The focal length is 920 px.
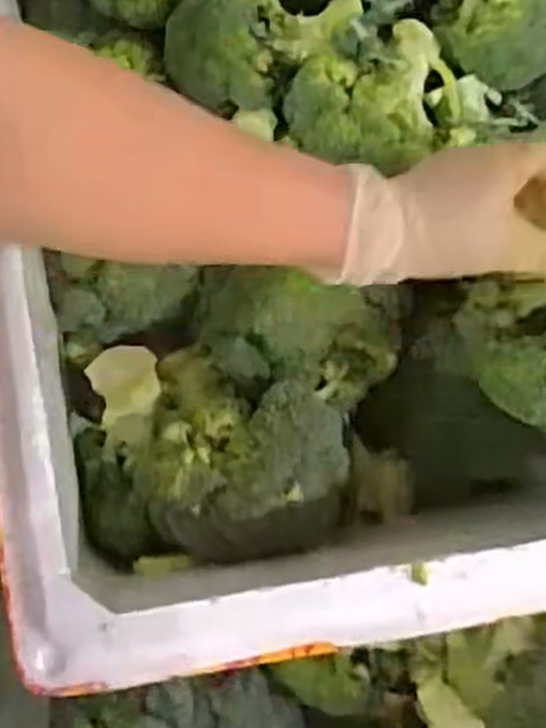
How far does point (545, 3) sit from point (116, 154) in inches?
13.00

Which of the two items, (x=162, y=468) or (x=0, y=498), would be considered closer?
(x=0, y=498)

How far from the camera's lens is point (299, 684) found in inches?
25.74

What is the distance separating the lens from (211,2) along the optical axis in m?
0.538

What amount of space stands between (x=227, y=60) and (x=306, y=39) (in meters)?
0.057

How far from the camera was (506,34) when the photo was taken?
0.547 m

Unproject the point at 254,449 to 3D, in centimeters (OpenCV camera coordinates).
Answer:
(-1.1, 4.4, 49.9)

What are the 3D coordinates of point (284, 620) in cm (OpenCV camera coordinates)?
(0.3, 11.2, 43.3)

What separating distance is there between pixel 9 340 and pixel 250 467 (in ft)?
0.481

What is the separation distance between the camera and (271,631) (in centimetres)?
43.3

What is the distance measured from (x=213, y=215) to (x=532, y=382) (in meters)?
0.204

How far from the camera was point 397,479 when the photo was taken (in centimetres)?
57.9

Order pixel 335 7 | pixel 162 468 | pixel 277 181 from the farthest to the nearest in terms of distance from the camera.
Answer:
pixel 335 7 → pixel 162 468 → pixel 277 181

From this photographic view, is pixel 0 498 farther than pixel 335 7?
No

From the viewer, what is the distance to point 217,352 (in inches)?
21.54

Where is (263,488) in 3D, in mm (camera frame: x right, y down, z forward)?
(-6, 63, 492)

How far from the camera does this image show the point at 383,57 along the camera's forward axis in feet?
1.816

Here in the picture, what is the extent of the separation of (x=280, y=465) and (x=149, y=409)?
0.085m

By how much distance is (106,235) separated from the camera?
0.354m

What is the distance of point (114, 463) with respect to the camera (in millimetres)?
554

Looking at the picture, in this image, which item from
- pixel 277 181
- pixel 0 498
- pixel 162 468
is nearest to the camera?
pixel 277 181
